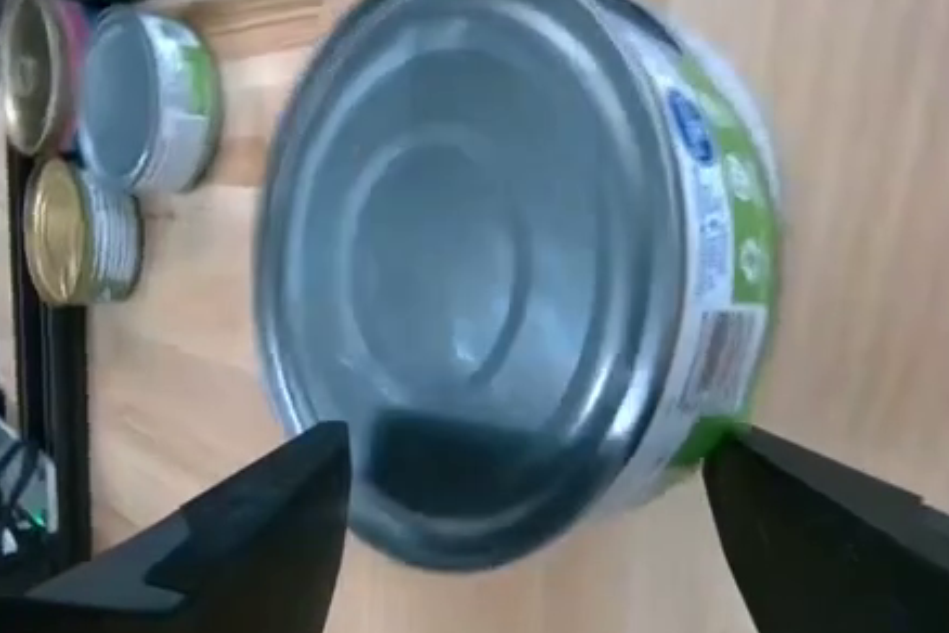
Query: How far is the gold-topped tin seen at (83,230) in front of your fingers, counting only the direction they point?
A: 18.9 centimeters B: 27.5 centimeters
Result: B
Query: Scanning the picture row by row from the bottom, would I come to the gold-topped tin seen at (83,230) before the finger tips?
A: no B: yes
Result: A
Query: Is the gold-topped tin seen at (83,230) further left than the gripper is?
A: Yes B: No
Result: A
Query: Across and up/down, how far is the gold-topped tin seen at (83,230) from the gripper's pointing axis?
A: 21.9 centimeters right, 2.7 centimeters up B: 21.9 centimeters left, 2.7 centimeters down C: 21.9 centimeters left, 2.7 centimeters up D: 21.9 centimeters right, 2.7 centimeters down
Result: B
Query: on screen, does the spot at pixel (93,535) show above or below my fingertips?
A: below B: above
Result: A
